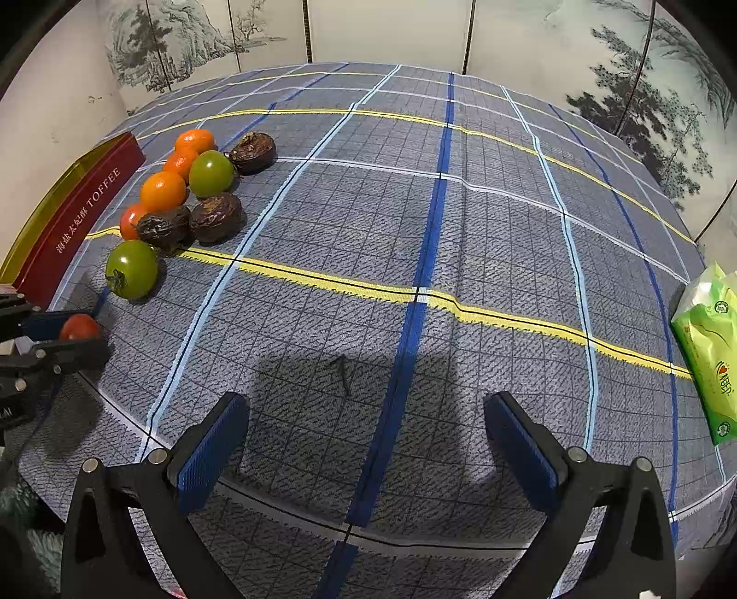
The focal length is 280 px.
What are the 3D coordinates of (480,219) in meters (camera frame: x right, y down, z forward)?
(0.074, -0.059, 0.162)

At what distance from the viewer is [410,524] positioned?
3.31 inches

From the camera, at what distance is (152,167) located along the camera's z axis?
0.225 meters

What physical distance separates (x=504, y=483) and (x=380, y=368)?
7.3 cm

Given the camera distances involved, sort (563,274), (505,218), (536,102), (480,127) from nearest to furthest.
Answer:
1. (563,274)
2. (505,218)
3. (480,127)
4. (536,102)

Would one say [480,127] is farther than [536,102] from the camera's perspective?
No

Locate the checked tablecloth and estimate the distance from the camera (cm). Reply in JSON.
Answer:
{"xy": [415, 208], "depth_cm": 16.6}

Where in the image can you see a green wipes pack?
(710, 355)

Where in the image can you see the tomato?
(79,326)

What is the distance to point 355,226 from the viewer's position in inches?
6.24

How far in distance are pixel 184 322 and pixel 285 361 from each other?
6.4 centimetres

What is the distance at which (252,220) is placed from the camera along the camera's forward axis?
6.50 inches

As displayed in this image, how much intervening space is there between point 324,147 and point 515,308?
0.193 meters

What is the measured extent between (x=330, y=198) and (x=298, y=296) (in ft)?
0.246

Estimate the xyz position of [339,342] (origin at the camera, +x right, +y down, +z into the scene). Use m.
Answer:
(-0.010, 0.013, 0.124)

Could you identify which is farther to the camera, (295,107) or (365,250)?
(295,107)

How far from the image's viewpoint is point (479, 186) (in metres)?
0.180

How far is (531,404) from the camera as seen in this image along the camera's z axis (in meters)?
0.105

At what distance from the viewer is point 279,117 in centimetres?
25.2

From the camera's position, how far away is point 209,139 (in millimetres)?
200
